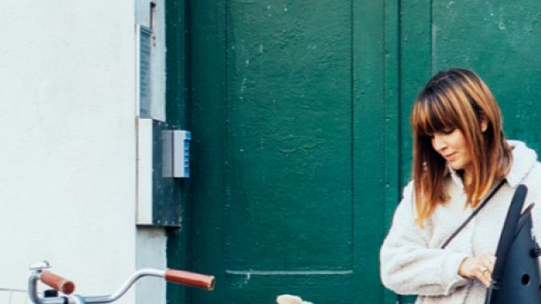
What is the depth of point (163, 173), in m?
9.195
